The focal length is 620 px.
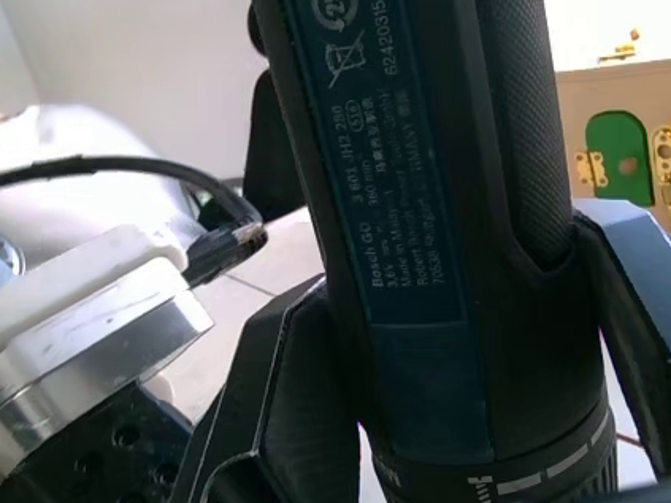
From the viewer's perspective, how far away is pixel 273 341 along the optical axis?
3.01 inches

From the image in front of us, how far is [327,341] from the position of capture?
0.084m

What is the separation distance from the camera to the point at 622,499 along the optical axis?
47mm

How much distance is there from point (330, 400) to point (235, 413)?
1.6cm

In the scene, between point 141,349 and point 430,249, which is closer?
point 430,249

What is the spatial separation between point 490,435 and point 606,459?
2.2 centimetres

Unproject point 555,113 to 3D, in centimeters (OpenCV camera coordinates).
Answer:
(2.6, -1.6, 7.2)

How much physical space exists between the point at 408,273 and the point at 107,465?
0.103 m

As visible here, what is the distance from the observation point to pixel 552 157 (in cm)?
7.1

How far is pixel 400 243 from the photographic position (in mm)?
71

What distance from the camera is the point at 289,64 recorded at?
2.73 inches

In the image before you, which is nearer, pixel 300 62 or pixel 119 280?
pixel 300 62

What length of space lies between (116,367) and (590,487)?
9.5 cm

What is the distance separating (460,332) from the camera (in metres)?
0.073

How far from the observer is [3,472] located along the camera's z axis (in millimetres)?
139

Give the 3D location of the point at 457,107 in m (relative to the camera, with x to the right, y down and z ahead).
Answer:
(0.013, -0.015, 0.065)

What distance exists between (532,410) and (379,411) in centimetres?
2.0

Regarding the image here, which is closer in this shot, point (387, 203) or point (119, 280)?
point (387, 203)

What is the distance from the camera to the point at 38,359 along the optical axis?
0.121 m

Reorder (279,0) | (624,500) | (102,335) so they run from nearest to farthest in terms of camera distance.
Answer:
(624,500) → (279,0) → (102,335)

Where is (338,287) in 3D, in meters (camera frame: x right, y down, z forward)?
(0.001, 0.005, 0.078)

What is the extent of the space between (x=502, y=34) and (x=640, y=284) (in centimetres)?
3.0

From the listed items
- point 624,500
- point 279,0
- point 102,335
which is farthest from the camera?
point 102,335
